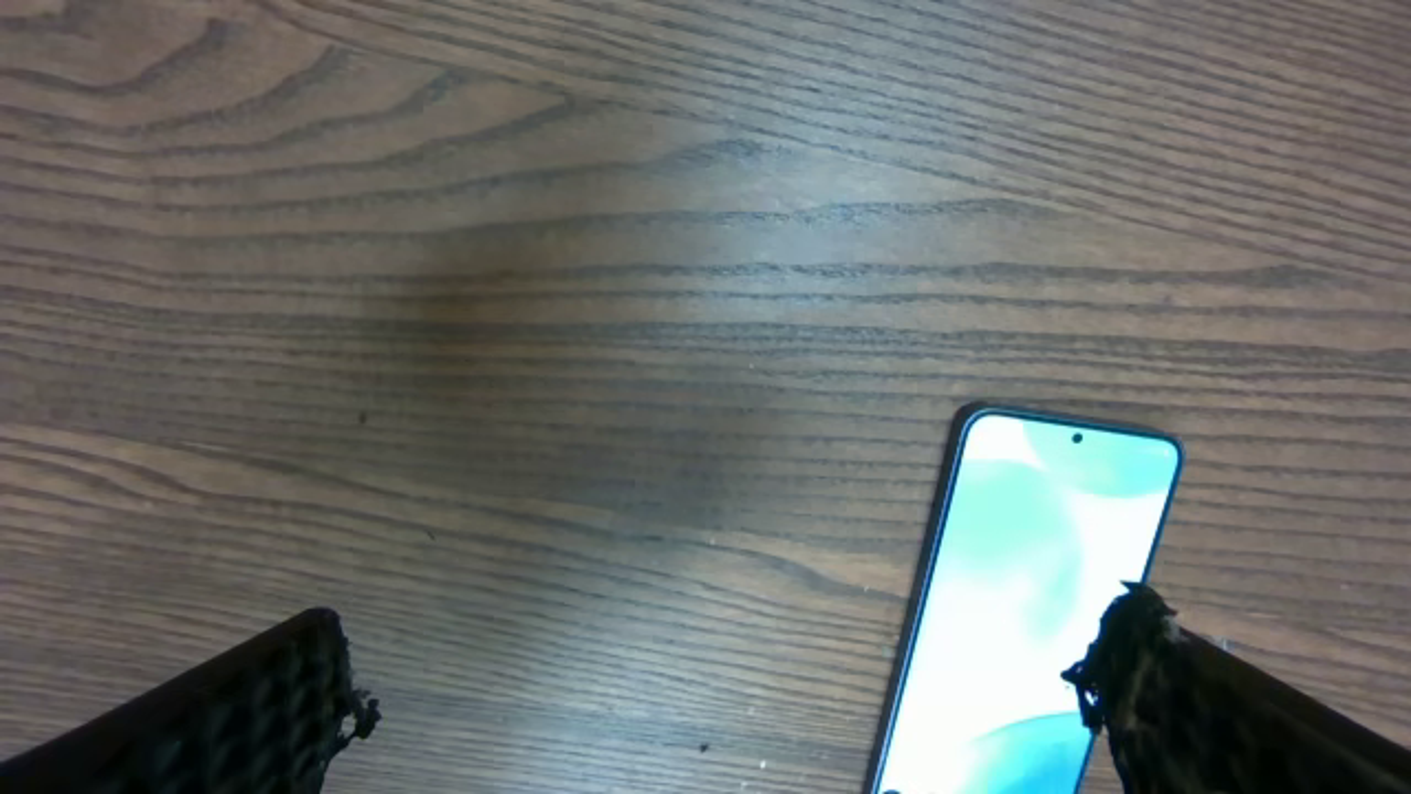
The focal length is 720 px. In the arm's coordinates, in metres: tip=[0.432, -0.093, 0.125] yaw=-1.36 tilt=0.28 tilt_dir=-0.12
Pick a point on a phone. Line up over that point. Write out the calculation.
Phone: pixel (1054, 492)
Where the gripper would land: (665, 426)
Error right in the picture ≈ 0.124 m
Error up in the picture ≈ -0.020 m
Picture right, in the arm's axes = (cos(yaw), sin(yaw)) = (cos(-1.36), sin(-1.36)) = (0.209, -0.978)
Picture up, in the arm's axes = (-sin(yaw), cos(yaw)) = (0.978, 0.209)
Move = error right * picture right + error up * picture up = 0.124 * (0.209, -0.978) + (-0.020) * (0.978, 0.209) = (0.006, -0.125) m
Goal = tip + move = (0.432, -0.093) + (0.006, -0.125) = (0.438, -0.218) m
Length of the move = sqrt(0.006^2 + (-0.125)^2) = 0.125 m
Lined up to begin with (within 0.02 m)? 0.125 >= 0.02, so no
